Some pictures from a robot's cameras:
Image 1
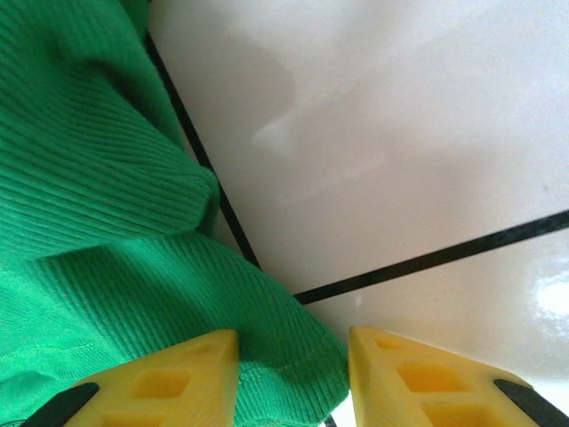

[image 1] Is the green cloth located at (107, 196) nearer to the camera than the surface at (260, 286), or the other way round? the green cloth located at (107, 196)
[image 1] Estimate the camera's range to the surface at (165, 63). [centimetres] around 10.5 centimeters
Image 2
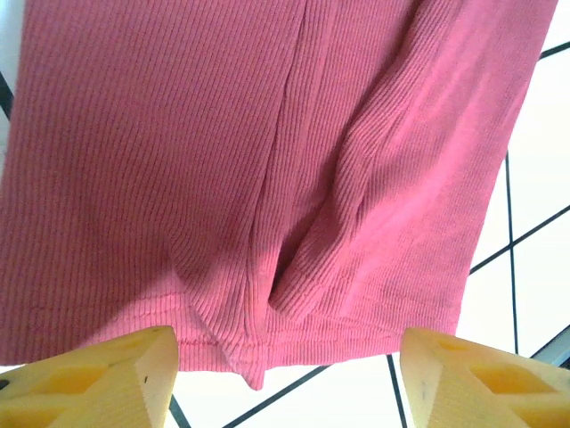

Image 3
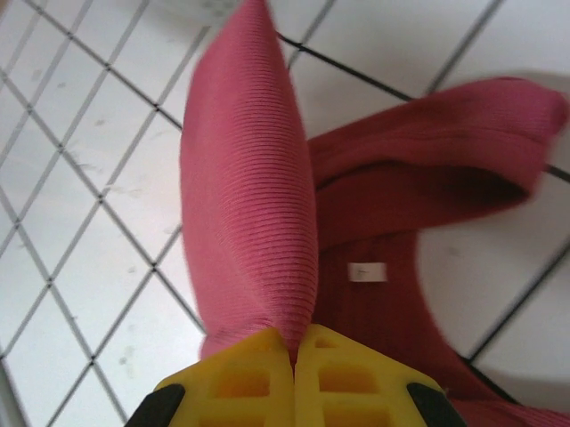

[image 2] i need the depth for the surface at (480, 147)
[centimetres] around 17.6 centimeters
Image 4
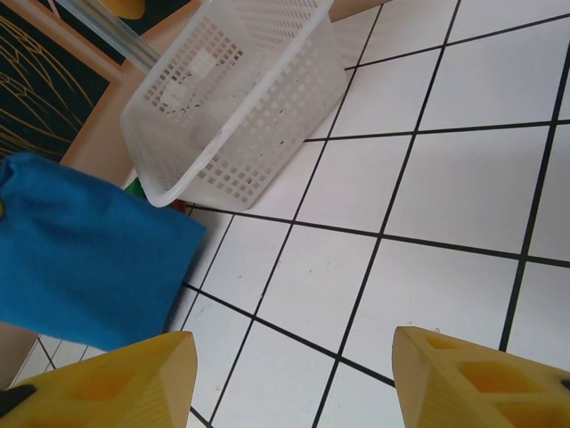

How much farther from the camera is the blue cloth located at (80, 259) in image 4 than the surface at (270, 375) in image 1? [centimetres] 23.1 centimeters
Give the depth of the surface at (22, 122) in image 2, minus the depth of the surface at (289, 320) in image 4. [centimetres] -21.1 centimeters
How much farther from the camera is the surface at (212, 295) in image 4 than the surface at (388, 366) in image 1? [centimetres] 31.8 centimeters
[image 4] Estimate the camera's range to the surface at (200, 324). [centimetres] around 37.5 centimeters
